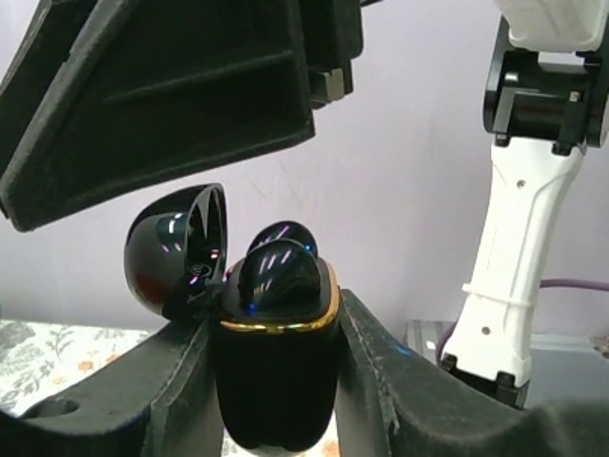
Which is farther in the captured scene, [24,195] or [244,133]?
[244,133]

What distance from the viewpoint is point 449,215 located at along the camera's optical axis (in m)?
0.752

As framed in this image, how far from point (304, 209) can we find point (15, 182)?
64.1cm

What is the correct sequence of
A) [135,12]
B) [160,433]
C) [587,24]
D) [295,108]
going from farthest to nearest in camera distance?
[587,24], [295,108], [135,12], [160,433]

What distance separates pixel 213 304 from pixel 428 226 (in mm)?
665

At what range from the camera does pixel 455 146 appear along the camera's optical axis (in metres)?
0.715

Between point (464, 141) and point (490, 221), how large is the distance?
257 millimetres

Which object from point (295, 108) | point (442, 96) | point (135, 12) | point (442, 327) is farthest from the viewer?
point (442, 327)

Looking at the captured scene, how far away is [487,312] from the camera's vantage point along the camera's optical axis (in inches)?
18.78

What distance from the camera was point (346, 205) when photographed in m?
0.760

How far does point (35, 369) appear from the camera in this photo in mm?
732

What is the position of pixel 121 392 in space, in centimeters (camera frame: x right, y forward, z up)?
(-2.5, 8.1, -2.3)

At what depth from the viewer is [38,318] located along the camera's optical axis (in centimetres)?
88.7

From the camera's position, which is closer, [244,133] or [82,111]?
[82,111]

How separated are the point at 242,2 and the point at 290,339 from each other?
87mm

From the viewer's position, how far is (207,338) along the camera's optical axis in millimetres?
108

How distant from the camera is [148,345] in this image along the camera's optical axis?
101mm

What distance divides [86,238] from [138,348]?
774 mm

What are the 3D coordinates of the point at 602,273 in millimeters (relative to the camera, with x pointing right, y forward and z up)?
(379, 762, -57)

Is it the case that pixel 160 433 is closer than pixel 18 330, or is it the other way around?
pixel 160 433

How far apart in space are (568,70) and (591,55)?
19 millimetres

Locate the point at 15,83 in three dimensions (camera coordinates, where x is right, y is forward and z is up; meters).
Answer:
(-0.078, 0.156, 0.039)

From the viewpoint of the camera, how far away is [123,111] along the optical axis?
14.0 cm
